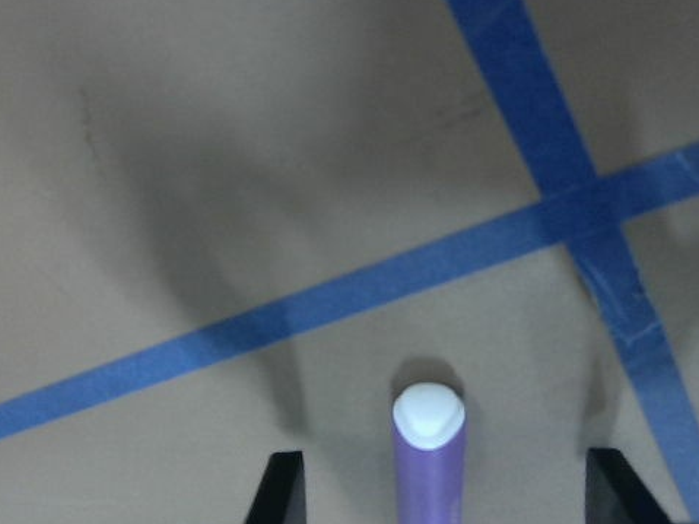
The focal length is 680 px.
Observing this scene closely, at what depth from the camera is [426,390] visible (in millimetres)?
145

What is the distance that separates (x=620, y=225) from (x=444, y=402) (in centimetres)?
5.2

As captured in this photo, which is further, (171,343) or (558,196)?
(171,343)

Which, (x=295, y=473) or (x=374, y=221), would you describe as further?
(x=295, y=473)

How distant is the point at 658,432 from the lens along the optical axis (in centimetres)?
14.8

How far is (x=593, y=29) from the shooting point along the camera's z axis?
0.098m

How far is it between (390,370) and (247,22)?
78mm

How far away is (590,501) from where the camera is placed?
0.493 ft

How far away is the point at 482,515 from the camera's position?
0.175 metres

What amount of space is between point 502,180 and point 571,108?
0.66 inches

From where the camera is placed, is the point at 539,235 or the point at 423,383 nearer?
the point at 539,235

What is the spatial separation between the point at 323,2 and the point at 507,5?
0.028 meters

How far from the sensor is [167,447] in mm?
173

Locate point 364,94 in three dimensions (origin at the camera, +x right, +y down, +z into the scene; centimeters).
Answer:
(0.2, -2.7, 10.9)

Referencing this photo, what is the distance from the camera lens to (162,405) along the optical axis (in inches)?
6.42

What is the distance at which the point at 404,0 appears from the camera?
100 millimetres

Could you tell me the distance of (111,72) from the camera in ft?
0.372

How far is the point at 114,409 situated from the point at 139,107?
0.082 metres

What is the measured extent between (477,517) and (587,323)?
2.77 inches

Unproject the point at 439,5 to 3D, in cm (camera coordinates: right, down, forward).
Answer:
(1.3, -3.8, 9.9)

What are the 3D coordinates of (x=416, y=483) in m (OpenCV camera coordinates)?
(0.015, 0.049, 0.152)
